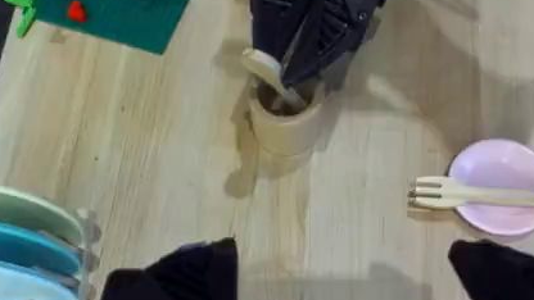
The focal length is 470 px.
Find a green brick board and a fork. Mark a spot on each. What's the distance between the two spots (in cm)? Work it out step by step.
Green brick board: at (132, 14), depth ≈ 46.0 cm
Fork: at (438, 191), depth ≈ 36.5 cm
Difference across the image ≈ 31.6 cm
Depth difference = 46.0 - 36.5 = 9.5 cm
Distance = √(difference across the image² + depth difference²) = √(31.6² + 9.5²) = 33.0 cm
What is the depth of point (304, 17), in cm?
32.3
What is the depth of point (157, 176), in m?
0.41
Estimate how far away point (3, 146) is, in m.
0.44
